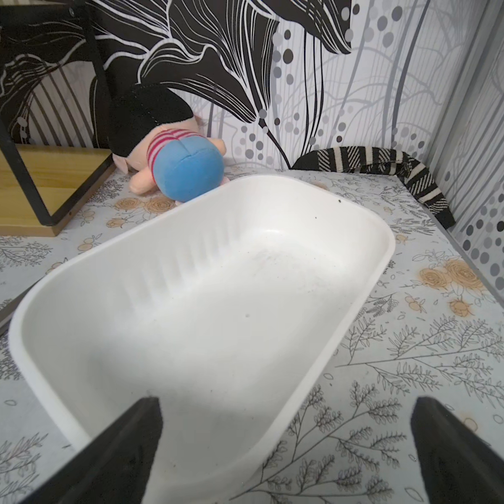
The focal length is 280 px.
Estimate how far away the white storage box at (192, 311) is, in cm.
22.3
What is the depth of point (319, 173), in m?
0.479
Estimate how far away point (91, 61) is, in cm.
38.2
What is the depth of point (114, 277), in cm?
20.3
